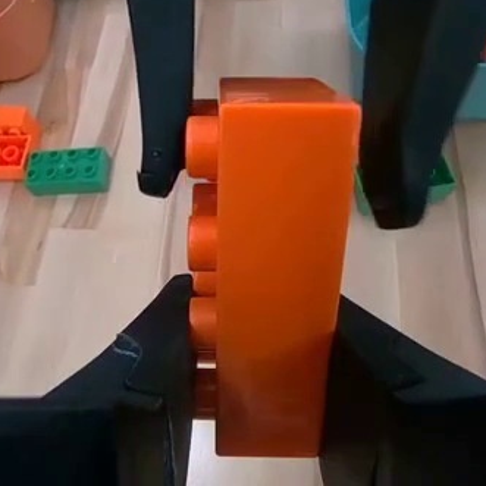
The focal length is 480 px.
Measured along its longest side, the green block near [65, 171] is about 7 cm.
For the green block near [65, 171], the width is 3 cm.
